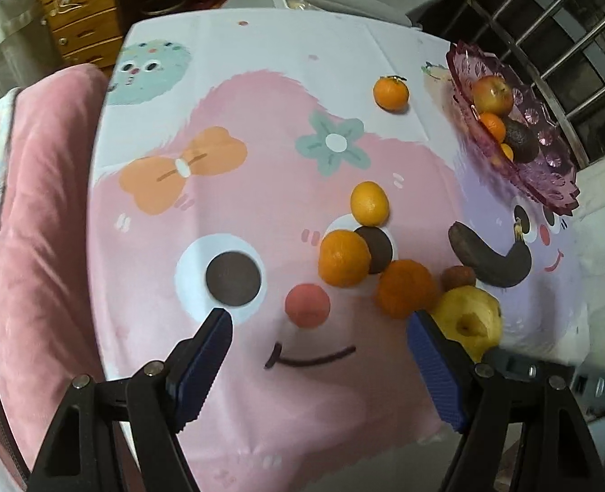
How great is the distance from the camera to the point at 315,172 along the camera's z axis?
23.4 centimetres

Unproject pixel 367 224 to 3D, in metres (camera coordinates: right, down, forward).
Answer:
(0.052, -0.017, 0.219)

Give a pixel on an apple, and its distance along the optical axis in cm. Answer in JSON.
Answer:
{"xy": [492, 93], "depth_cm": 26.4}

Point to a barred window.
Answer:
(589, 39)

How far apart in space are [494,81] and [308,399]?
0.432m

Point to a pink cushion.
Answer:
[47, 251]

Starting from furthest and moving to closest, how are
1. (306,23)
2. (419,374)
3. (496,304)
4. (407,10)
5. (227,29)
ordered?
1. (407,10)
2. (306,23)
3. (227,29)
4. (419,374)
5. (496,304)

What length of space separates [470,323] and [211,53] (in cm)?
36.6

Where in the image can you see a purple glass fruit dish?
(544, 161)

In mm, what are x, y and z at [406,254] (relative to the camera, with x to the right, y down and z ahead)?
(91, 8, 233)

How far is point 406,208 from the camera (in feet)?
0.803

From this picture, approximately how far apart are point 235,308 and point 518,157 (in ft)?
1.257

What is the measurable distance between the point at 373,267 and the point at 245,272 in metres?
0.102

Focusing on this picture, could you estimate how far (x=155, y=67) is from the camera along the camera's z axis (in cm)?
23.0

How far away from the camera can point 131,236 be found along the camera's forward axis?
7.40 inches

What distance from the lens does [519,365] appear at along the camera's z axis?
4.61 inches

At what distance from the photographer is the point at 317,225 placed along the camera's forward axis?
0.728ft

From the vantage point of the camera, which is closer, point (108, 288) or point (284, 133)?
point (108, 288)

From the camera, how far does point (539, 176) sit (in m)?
0.292

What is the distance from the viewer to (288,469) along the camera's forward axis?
16.7 centimetres

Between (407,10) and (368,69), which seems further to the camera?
(407,10)
